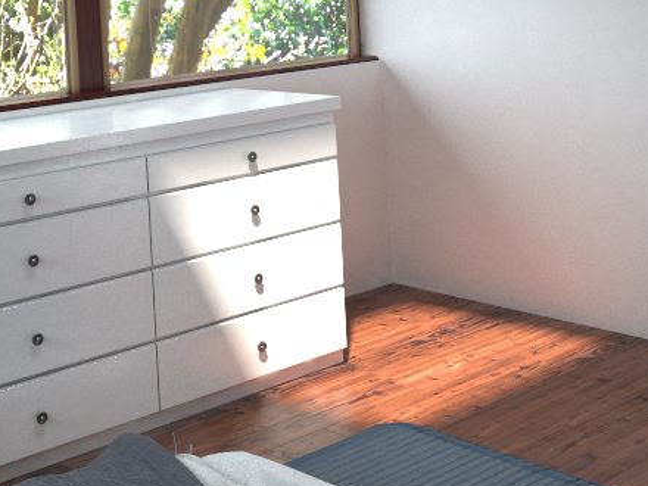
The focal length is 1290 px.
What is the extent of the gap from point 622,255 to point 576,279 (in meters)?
0.23

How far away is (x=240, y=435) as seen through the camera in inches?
152

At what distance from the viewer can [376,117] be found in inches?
204

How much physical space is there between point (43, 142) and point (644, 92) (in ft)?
6.56

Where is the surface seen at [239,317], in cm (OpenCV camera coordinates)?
(-26, 22, 406)

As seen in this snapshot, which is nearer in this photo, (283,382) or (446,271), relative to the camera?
(283,382)

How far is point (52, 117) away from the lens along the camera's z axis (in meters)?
4.06

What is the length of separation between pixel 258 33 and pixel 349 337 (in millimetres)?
1177

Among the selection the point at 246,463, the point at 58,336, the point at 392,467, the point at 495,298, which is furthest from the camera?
the point at 495,298

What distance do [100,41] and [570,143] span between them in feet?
5.51

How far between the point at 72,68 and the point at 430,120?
1.45 metres

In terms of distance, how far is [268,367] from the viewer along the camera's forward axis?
4.16m

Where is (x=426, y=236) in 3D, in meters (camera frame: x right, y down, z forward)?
(0.40, -0.03, 5.17)

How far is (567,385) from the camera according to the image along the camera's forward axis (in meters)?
4.11

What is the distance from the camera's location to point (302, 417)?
3.96 meters

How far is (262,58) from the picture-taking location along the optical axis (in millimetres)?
4898

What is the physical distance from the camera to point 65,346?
11.9 ft

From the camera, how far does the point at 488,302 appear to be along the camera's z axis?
5000 millimetres

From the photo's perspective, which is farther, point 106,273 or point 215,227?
point 215,227

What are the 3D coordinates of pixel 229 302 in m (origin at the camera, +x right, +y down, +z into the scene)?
(-0.29, 0.17, 4.01)

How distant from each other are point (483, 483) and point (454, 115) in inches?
96.0

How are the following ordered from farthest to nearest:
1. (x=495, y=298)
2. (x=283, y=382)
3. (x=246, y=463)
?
(x=495, y=298) > (x=283, y=382) > (x=246, y=463)

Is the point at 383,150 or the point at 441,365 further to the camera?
the point at 383,150
